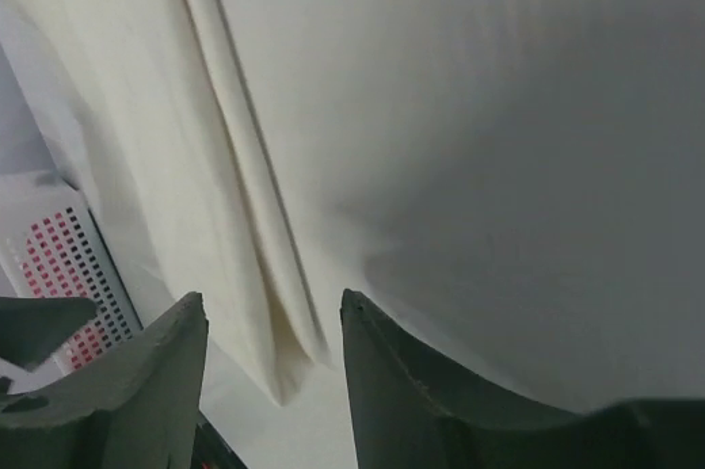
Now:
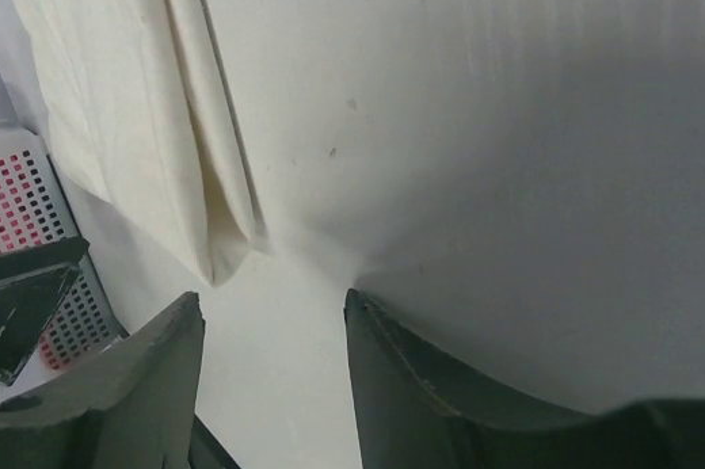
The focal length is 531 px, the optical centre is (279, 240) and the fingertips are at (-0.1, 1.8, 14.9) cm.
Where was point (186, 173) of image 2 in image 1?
[255, 309]
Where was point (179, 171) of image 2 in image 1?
[249, 307]
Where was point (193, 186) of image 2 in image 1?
[265, 315]
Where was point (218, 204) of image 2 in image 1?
[285, 327]
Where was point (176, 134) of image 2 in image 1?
[246, 277]
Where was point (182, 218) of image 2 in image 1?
[254, 342]
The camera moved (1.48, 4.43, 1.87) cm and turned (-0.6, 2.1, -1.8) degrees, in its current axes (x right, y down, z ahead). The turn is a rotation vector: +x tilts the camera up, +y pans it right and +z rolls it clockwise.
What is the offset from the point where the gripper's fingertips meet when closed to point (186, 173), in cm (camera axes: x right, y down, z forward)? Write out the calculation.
Match in image 1: (255, 309)
Lens distortion: small
With the camera's turn undone = (255, 309) rotated by (0.6, -2.1, 1.8) degrees = (233, 302)
Disparity in y = 302 - 173 = 129 px
Pixels from centre = 302 - 240 = 62 px
Depth = (focal length * move down - pixels from centre * move ahead) / disparity = (531 * 4.43 - 62 * 1.87) / 129 = (2352.33 - 115.94) / 129 = 2236.39 / 129 = 17.3 cm
Right of the camera = (x - centre x) * depth / focal length = (186 - 279) * 17.3 / 531 = -3.0 cm
Down from the camera = (y - centre y) * depth / focal length = (173 - 240) * 17.3 / 531 = -2.2 cm
From the fingertips = (right, down, depth) - fingertips = (-3.0, -2.2, 17.3) - (-0.1, 1.8, 14.9) = (-2.9, -4.0, 2.4) cm
Would closing now pinch that exact spot? no
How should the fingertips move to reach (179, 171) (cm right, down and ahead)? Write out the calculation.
Match in image 1: (249, 307)
Lens distortion: small
With the camera's turn undone = (249, 307) rotated by (0.6, -2.1, 1.8) degrees = (227, 300)
Disparity in y = 300 - 171 = 129 px
Pixels from centre = 300 - 240 = 60 px
Depth = (focal length * move down - pixels from centre * move ahead) / disparity = (531 * 4.43 - 60 * 1.87) / 129 = (2352.33 - 112.2) / 129 = 2240.13 / 129 = 17.4 cm
Right of the camera = (x - centre x) * depth / focal length = (179 - 279) * 17.4 / 531 = -3.3 cm
Down from the camera = (y - centre y) * depth / focal length = (171 - 240) * 17.4 / 531 = -2.3 cm
From the fingertips = (right, down, depth) - fingertips = (-3.3, -2.3, 17.4) - (-0.1, 1.8, 14.9) = (-3.2, -4.1, 2.5) cm
Would closing now pinch that exact spot? no
